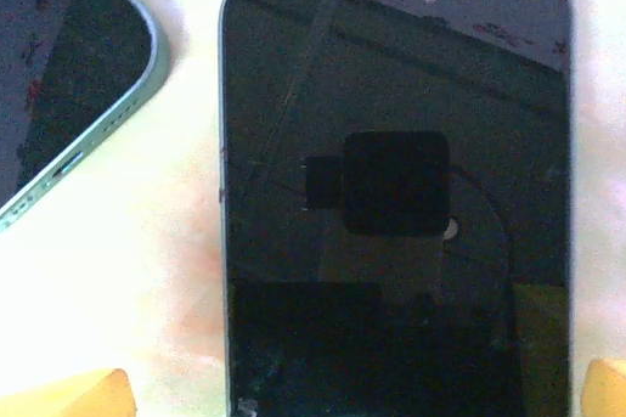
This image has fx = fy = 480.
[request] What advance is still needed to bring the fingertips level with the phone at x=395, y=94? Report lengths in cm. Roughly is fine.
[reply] 3
